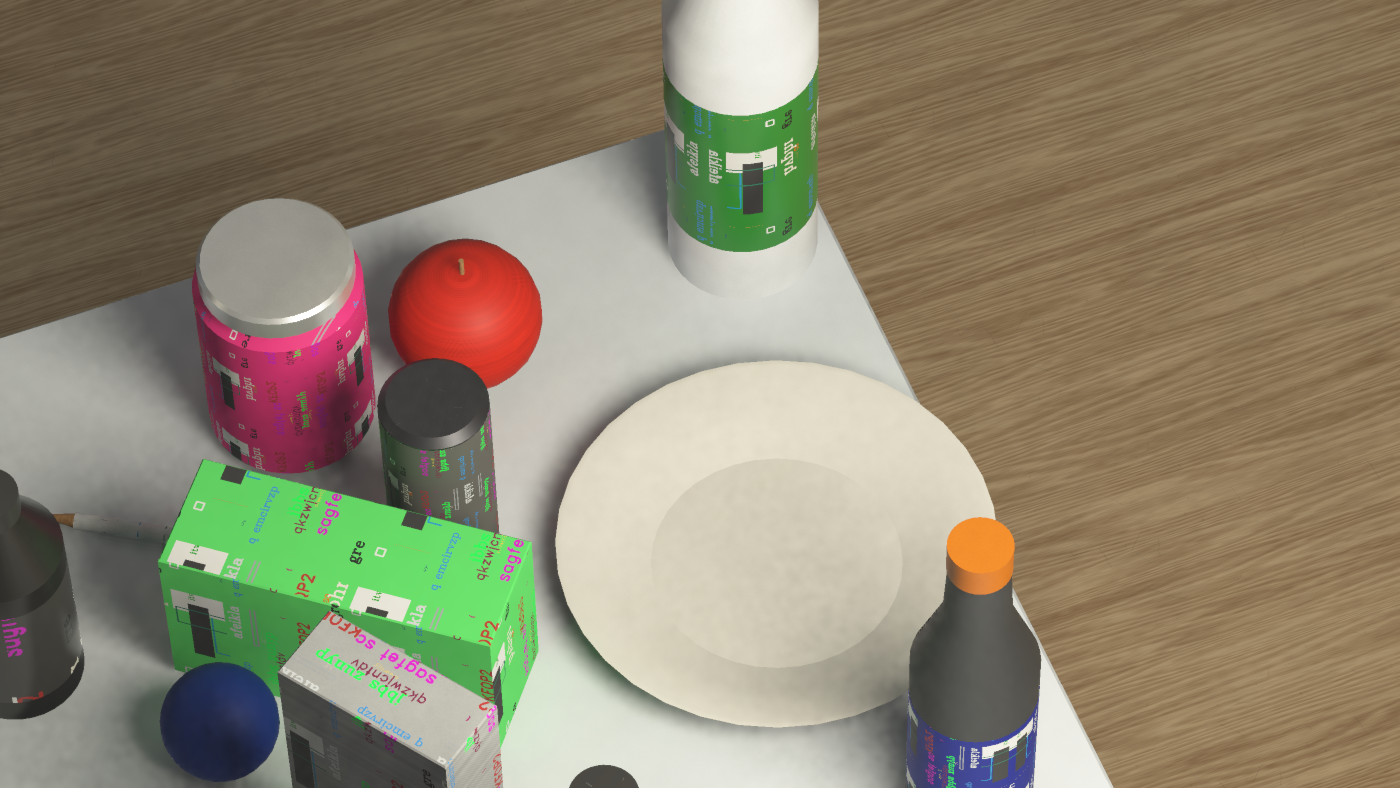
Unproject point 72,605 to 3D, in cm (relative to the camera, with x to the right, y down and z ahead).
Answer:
(-29.8, 10.1, 279.3)

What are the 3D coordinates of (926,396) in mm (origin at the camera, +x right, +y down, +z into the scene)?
(146, 2, 3786)

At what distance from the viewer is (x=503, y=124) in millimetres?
3920

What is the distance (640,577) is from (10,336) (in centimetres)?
35.3

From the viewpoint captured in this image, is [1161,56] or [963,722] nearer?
[963,722]

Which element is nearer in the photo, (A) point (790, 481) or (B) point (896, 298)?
(A) point (790, 481)

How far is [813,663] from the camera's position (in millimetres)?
2831

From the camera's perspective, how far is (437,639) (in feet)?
8.989

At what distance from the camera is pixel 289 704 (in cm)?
263.5

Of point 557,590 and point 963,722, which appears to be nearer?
point 963,722

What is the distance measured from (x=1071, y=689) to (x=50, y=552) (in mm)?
1058

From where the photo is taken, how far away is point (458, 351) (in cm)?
288.2

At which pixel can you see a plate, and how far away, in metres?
[765, 540], 2.873 metres

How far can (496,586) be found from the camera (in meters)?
2.749

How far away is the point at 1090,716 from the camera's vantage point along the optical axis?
3.643 metres

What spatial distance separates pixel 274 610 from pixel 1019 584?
101.9 cm

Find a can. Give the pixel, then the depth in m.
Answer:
(439, 443), 2.753 m

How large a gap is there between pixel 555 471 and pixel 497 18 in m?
1.111

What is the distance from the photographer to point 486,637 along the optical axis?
2.733 metres
